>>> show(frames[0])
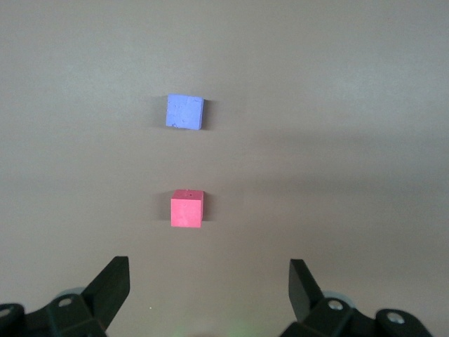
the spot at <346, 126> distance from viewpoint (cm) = 56.3
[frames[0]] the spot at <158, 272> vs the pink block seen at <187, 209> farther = spot at <158, 272>
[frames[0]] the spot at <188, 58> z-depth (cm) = 52.7
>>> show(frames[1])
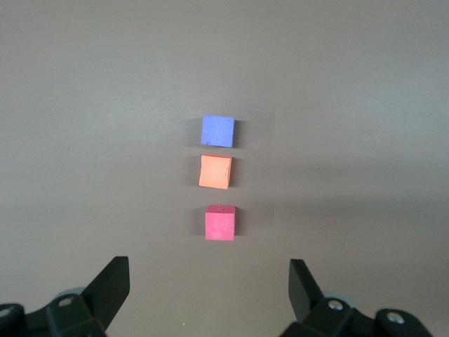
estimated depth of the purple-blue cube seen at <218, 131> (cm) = 54.1
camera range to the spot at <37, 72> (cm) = 60.3
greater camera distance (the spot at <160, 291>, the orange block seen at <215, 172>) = spot at <160, 291>
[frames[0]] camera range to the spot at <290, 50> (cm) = 52.7
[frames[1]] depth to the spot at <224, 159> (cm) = 54.6
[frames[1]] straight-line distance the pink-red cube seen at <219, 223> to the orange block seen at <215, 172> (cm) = 10.8
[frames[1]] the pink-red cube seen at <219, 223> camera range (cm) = 56.5
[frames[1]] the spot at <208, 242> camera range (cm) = 63.3
